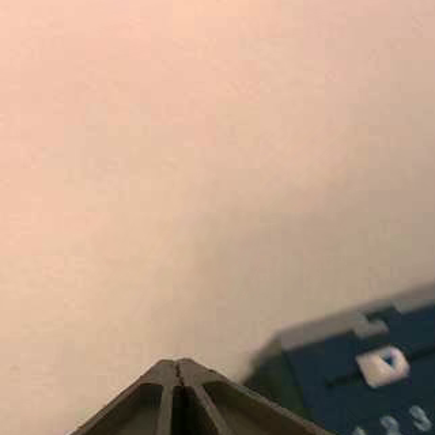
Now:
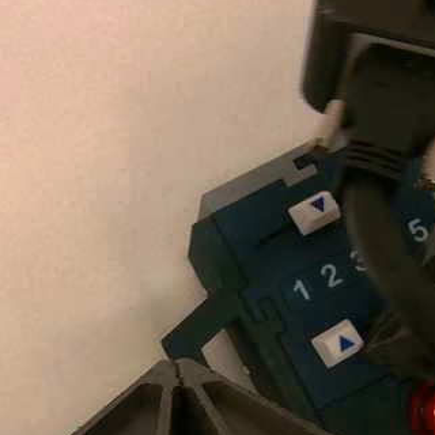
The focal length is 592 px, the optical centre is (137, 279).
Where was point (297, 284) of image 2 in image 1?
[357, 432]
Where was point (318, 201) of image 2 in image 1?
[388, 356]
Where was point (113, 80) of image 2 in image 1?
[192, 205]
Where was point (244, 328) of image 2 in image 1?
out of view
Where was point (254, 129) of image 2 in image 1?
[316, 274]
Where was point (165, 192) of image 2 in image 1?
[225, 316]
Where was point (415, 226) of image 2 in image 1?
out of view
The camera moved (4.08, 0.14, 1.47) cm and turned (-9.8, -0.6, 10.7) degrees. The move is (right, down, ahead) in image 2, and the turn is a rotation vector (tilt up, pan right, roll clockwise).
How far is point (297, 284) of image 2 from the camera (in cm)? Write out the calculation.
Match in image 1: (357, 432)
Lens distortion: small
Without the rotation = (357, 432) rotated by (9.8, 0.6, -10.7) degrees = (374, 286)
Disparity in x = 374 − 297 = 77 px
Pixels from centre = 374 − 137 = 237 px
Depth = (focal length × move right − pixels from centre × move ahead) ÷ disparity = (592 × 4.08 − 237 × 1.47) ÷ 77 = (2415.36 − 348.39) ÷ 77 = 2066.97 ÷ 77 = 26.8 cm
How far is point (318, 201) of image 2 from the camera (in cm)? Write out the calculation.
Match in image 1: (388, 356)
Lens distortion: small
Without the rotation = (388, 356) rotated by (9.8, 0.6, -10.7) degrees = (396, 206)
Disparity in x = 396 − 318 = 78 px
Pixels from centre = 396 − 137 = 259 px
Depth = (focal length × move right − pixels from centre × move ahead) ÷ disparity = (592 × 4.08 − 259 × 1.47) ÷ 78 = (2415.36 − 380.73) ÷ 78 = 2034.63 ÷ 78 = 26.1 cm
